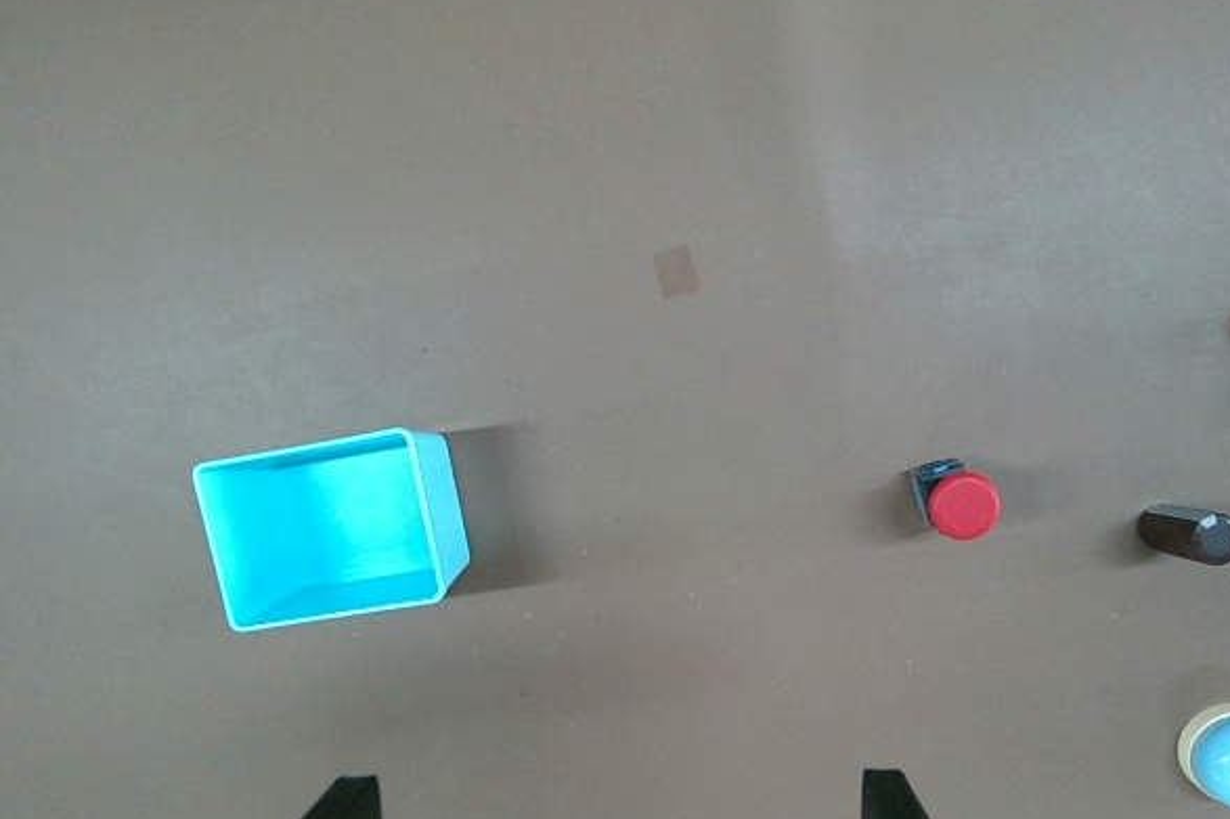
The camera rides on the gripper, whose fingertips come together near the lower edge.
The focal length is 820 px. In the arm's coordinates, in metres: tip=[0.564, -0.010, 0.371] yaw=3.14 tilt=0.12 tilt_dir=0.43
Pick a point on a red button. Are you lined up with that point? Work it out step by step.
Red button: at (967, 501)
Where the gripper would land: (722, 499)
Gap right in the picture ≈ 0.140 m
Gap up in the picture ≈ 0.010 m
Picture right, in the arm's axes = (cos(yaw), sin(yaw)) = (cos(3.14), sin(3.14)) = (-1.000, 0.002)
Picture up, in the arm's axes = (-sin(yaw), cos(yaw)) = (-0.002, -1.000)
Move = gap right × picture right + gap up × picture up = 0.140 × (-1.000, 0.002) + 0.010 × (-0.002, -1.000) = (-0.140, -0.010) m
New position = tip + move = (0.564, -0.010) + (-0.140, -0.010) = (0.424, -0.020) m
Distance to move = √((-0.140)² + (-0.010)²) = 0.140 m
Lined up (within 0.02 m)? 0.140 ≥ 0.02, so no
